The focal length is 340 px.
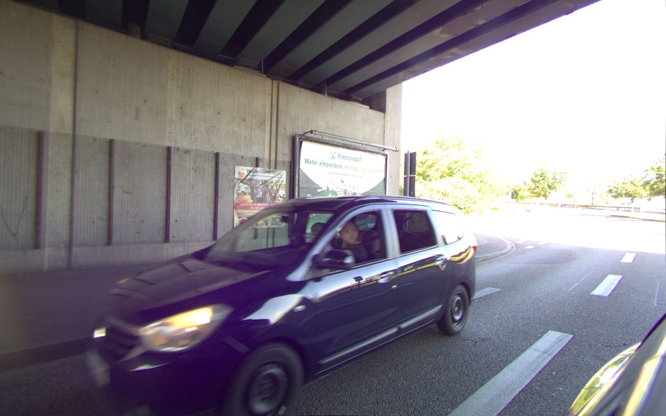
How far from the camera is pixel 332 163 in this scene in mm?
10240

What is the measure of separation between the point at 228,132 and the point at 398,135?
21.1ft

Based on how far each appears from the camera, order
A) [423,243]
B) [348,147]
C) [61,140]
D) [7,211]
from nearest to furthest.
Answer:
[423,243], [7,211], [61,140], [348,147]

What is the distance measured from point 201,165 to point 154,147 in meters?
1.02

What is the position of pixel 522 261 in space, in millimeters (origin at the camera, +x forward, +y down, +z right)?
(10327, 1647, 5824)

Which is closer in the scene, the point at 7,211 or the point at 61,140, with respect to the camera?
the point at 7,211

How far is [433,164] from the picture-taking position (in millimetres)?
65849

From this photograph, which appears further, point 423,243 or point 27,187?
point 27,187

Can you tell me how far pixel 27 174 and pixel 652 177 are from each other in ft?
209

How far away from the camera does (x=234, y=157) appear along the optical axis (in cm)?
837

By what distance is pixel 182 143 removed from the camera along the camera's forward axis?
756cm

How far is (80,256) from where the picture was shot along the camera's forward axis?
21.1ft

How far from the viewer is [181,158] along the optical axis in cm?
759

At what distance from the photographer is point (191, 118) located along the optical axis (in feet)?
25.4

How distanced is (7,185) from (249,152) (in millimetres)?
4535

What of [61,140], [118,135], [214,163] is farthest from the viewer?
[214,163]

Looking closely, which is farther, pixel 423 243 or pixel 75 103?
pixel 75 103

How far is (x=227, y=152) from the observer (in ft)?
27.1

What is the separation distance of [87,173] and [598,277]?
10.9m

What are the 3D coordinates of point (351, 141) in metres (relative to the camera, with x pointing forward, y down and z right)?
(10.90, -1.90, 0.74)

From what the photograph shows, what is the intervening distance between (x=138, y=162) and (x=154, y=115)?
3.31ft

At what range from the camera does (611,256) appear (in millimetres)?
11264

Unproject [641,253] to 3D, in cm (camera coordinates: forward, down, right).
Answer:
(1209, 166, 1098)
